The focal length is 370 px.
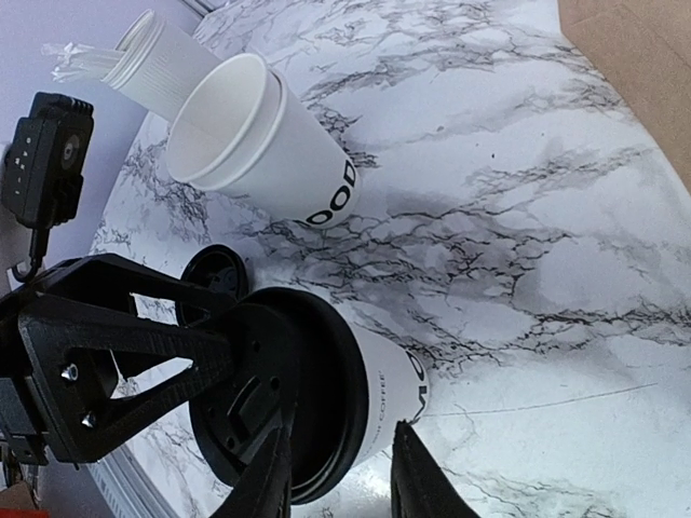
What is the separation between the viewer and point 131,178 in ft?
1.834

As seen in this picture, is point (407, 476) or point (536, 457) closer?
point (407, 476)

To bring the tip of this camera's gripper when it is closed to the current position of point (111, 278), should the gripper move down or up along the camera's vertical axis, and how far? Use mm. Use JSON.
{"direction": "up", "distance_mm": 40}

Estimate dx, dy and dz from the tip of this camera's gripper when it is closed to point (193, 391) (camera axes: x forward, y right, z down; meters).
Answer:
(0.036, -0.056, 0.000)

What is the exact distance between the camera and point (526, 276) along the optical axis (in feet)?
0.656

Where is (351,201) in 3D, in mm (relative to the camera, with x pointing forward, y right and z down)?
(272, 11, -40)

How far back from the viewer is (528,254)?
20.3 cm

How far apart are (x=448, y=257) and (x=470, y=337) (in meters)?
0.053

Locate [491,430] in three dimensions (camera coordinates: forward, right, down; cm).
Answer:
(18.5, 8.9, 10.0)

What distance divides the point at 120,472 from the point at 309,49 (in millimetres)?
574

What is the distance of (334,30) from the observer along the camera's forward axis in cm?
36.9

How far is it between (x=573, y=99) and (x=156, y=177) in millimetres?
520

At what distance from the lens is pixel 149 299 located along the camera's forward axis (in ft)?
1.356

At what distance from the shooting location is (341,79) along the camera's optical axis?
336 mm

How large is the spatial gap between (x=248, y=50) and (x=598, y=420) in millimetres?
557

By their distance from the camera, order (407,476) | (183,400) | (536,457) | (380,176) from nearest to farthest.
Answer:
1. (407,476)
2. (183,400)
3. (536,457)
4. (380,176)

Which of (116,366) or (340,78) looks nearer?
(116,366)

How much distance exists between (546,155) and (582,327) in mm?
111

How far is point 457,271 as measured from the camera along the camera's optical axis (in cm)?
22.5

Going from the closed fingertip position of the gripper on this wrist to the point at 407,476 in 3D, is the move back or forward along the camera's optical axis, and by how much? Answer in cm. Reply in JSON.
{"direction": "back", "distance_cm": 2.3}

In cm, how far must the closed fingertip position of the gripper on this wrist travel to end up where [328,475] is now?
2.9

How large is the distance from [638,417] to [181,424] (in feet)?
1.229

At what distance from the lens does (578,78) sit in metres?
0.208

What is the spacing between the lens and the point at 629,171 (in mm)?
176

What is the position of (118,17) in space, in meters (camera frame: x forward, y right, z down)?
(0.545, -0.432, -0.471)

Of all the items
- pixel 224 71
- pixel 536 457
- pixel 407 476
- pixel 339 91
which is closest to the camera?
pixel 407 476

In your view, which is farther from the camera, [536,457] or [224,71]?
[224,71]
